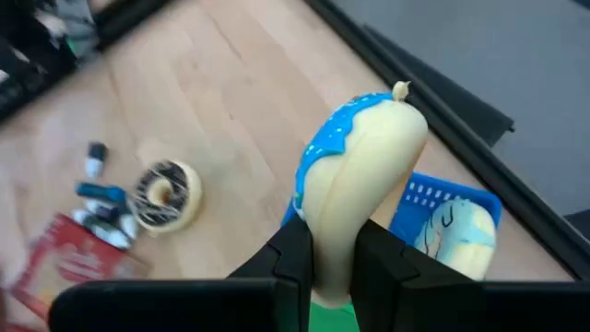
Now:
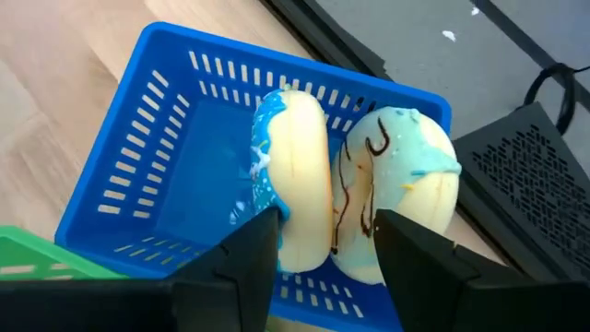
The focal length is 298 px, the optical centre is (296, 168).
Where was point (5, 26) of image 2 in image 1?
[262, 128]
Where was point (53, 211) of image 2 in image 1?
hidden
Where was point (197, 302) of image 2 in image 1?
on the gripper
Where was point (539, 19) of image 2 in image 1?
out of view
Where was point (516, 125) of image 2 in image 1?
out of view
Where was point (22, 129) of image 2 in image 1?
[269, 188]
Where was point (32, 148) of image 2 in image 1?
[273, 199]
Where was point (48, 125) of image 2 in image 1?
[282, 186]
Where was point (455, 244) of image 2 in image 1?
on the gripper
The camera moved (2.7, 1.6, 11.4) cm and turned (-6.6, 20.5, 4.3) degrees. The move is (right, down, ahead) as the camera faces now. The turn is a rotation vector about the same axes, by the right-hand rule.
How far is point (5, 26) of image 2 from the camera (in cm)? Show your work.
Match in image 1: (262, 128)
Lens distortion: small
Corrected for the turn = (262, 128) rotated by (6.6, -20.5, -4.3) degrees = (137, 93)
Disparity in x = 137 - 5 = 132 px
Pixels from centre = 137 - 296 = -159 px
Depth = (focal length * move right - pixels from centre * move ahead) / disparity = (298 * 2.7 - (-159) * 11.4) / 132 = (804.6 - (-1812.6)) / 132 = 2617.2 / 132 = 19.8 cm
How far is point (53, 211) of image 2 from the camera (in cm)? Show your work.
Match in image 1: hidden, so can't triangulate
Estimated depth: about 17.4 cm
